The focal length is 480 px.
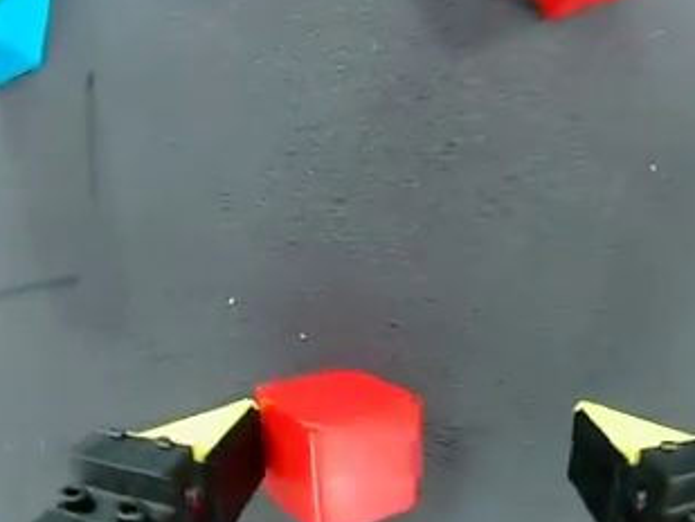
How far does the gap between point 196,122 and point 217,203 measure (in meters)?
0.025

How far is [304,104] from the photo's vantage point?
0.127m

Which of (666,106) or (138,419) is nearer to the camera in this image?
(666,106)

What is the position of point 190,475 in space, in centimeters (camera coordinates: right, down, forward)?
(-3.1, 4.1, 8.0)

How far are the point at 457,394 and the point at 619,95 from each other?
0.324ft

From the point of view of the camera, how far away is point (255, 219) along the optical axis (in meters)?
0.130

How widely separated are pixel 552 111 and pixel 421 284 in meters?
0.061

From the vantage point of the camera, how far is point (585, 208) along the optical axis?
0.118m

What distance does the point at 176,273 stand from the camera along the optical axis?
13.4 cm

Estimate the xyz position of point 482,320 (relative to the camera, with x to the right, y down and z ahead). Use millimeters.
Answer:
(36, 16, 123)

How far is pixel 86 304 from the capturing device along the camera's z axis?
5.48 inches

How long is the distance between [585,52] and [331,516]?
0.459ft

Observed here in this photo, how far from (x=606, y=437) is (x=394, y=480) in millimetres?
48

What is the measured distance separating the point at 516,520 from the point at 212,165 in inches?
5.54

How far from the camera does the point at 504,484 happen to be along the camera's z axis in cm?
12.5

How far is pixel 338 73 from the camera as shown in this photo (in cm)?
12.5

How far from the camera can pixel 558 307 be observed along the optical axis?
120 millimetres

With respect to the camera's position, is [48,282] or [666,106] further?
[48,282]

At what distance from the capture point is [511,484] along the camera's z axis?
0.409 feet

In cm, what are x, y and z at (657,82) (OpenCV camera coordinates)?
(9.2, -5.4, 11.3)
